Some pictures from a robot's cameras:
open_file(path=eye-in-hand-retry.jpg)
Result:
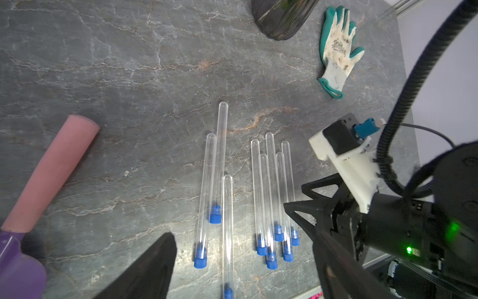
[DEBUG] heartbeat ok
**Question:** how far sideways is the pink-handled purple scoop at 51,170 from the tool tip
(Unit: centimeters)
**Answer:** From here, 17.1 cm left.

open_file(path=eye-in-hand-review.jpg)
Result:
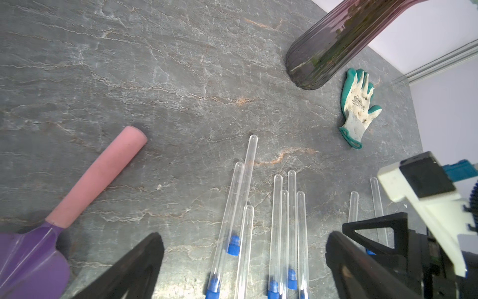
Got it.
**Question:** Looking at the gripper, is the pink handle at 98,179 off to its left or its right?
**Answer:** Left for the pink handle at 98,179.

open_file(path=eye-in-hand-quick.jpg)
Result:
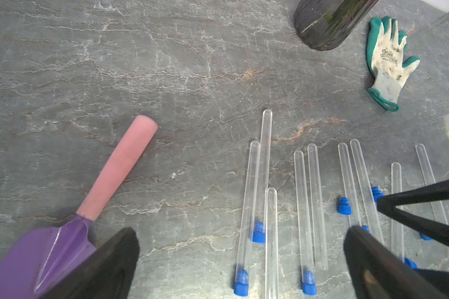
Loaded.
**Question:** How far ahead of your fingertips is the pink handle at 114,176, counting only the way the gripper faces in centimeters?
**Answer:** About 9.7 cm, forward only.

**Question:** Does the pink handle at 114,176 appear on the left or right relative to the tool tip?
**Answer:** Left!

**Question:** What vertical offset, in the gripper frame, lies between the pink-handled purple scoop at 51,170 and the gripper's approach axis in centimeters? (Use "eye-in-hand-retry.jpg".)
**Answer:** Should be 0.2 cm up.

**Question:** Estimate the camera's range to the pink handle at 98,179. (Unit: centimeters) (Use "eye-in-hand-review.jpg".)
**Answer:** Depth: 16.0 cm.

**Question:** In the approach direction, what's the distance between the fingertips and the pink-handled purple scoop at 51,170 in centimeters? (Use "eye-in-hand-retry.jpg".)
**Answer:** Roughly 6.4 cm.

